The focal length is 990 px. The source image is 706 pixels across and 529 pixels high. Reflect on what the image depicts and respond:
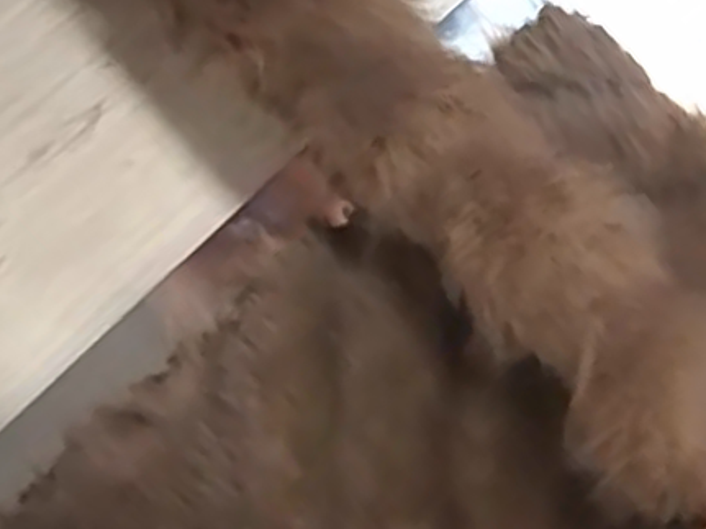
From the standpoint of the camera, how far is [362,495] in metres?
0.258

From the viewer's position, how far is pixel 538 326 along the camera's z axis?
225mm

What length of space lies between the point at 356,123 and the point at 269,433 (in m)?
0.084

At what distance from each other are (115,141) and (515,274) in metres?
0.154

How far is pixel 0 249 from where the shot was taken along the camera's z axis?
32.6 cm

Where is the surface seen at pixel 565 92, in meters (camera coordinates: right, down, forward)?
(0.060, -0.048, 0.270)

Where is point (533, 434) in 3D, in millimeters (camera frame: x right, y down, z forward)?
(48, 45, 255)

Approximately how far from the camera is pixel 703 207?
25.5 cm

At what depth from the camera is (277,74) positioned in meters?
0.262

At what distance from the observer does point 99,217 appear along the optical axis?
1.058 feet

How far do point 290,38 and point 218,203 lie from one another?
76 mm

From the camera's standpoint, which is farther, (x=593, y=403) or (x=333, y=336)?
(x=333, y=336)

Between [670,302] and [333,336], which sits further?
[333,336]

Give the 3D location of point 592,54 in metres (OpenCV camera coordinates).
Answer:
(0.068, -0.059, 0.270)

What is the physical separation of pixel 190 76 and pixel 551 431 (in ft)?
0.532

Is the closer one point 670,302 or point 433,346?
point 670,302

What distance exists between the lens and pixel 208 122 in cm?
32.4

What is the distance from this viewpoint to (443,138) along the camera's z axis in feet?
0.779

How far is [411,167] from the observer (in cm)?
24.1

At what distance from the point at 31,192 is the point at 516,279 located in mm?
171

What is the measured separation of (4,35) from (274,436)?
0.164 meters
